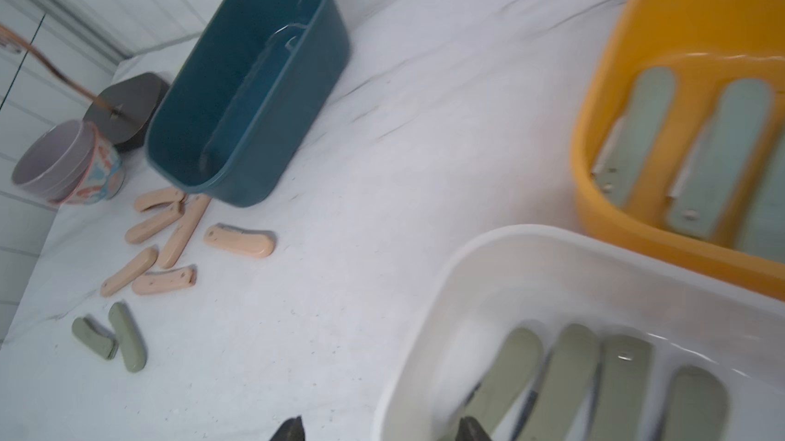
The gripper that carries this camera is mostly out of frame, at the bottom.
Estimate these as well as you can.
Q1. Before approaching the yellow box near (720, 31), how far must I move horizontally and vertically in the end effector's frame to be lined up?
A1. In the end effector's frame, pointing the fingers straight at the yellow box near (720, 31) calls for a shift of 206 mm to the right and 119 mm up.

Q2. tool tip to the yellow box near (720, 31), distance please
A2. The yellow box near (720, 31) lies roughly 289 mm from the fingertips.

